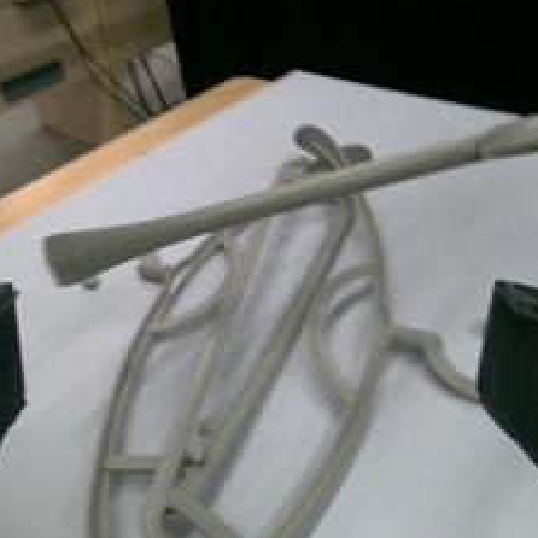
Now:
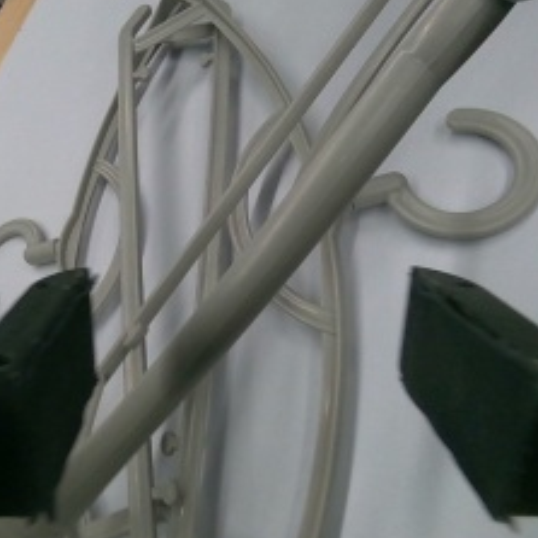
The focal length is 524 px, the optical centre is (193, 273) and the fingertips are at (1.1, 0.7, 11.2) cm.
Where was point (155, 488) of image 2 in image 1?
[189, 447]
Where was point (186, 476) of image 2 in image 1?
[213, 451]
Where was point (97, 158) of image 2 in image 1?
[224, 230]
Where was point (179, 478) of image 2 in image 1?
[208, 449]
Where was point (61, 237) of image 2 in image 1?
[174, 267]
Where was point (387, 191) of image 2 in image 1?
[426, 343]
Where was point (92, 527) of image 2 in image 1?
[117, 458]
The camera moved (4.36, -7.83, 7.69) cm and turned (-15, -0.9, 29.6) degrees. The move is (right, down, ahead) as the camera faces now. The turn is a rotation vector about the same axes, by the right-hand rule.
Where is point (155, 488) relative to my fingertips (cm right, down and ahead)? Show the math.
Same point in image 1: (189, 447)
Lens distortion: small
Corrected for the turn = (189, 447) rotated by (15, 0.9, -29.6) degrees = (246, 288)
Shift in y = 288 - 488 = -200 px
Pixels from centre = 288 - 273 = 15 px
Depth = (focal length · move down - pixels from centre · move ahead) / shift = (524 · (-7.83) - 15 · 7.69) / (-200) = (-4102.92 - 115.35) / (-200) = -4218.27 / (-200) = 21.1 cm
Right of the camera = (x - centre x) · depth / focal length = (155 - 193) · 21.1 / 524 = -1.5 cm
Down from the camera = (y - centre y) · depth / focal length = (488 - 273) · 21.1 / 524 = 8.7 cm
From the fingertips = (right, down, depth) - fingertips = (-1.5, 8.7, 21.1) - (1.1, 0.7, 11.2) = (-2.6, 8.0, 9.9) cm
Between the fingers? no
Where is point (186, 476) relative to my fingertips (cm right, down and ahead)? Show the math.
Same point in image 1: (213, 451)
Lens distortion: small
Corrected for the turn = (213, 451) rotated by (15, 0.9, -29.6) degrees = (268, 280)
Shift in y = 280 - 476 = -196 px
Pixels from centre = 280 - 273 = 7 px
Depth = (focal length · move down - pixels from centre · move ahead) / shift = (524 · (-7.83) - 7 · 7.69) / (-196) = (-4102.92 - 53.83) / (-196) = -4156.75 / (-196) = 21.2 cm
Right of the camera = (x - centre x) · depth / focal length = (186 - 193) · 21.2 / 524 = -0.3 cm
Down from the camera = (y - centre y) · depth / focal length = (476 - 273) · 21.2 / 524 = 8.2 cm
From the fingertips = (right, down, depth) - fingertips = (-0.3, 8.2, 21.2) - (1.1, 0.7, 11.2) = (-1.4, 7.5, 10.0) cm
Between the fingers? no
